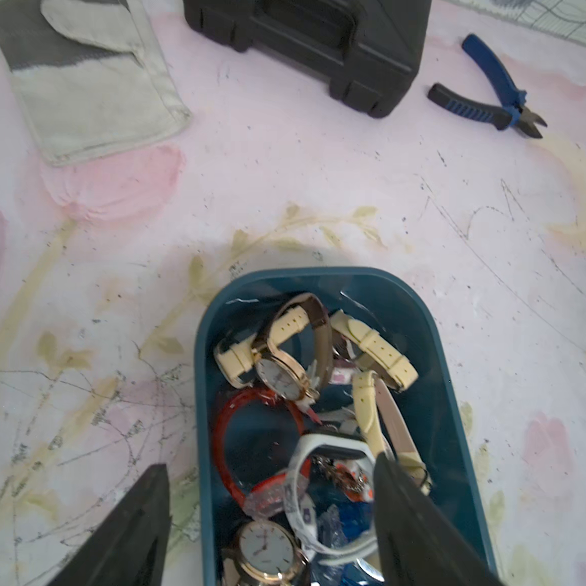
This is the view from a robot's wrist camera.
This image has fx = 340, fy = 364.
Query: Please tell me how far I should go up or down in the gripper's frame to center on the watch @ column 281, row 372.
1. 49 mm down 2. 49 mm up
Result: 1
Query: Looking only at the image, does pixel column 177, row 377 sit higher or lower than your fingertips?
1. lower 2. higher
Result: 2
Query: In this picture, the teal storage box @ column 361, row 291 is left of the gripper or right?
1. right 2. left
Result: 1
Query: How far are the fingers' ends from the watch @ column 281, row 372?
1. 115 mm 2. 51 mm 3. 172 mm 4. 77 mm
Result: 1
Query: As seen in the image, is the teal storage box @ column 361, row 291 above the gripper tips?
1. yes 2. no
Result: 1
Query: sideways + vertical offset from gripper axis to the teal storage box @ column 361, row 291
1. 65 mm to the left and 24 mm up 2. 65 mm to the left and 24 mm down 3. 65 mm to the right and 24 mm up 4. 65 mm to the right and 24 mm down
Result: 4
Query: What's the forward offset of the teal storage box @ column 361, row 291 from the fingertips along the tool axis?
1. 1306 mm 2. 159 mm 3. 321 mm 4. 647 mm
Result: 2
